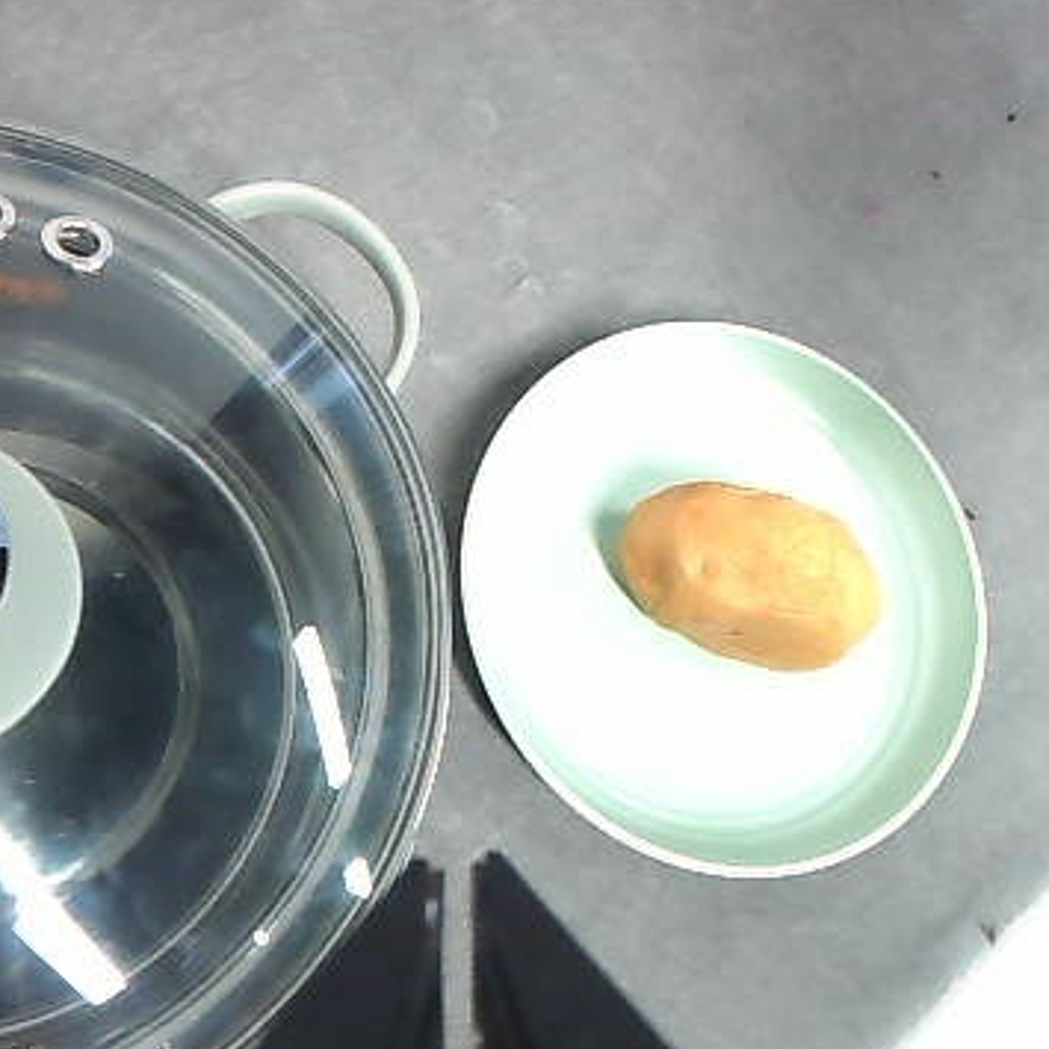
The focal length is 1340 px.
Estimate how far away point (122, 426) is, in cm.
41.2
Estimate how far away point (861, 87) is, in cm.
58.3
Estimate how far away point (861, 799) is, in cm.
48.4
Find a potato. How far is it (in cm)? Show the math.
Pixel: (754, 574)
Edges: (621, 537), (880, 611)
Apparent size = √((880 - 621)² + (611 - 537)²) = 269 px
Actual size ≈ 9.4 cm
Depth = focal length · actual size / apparent size = 1340 · 9.4 / 269 = 46.8 cm
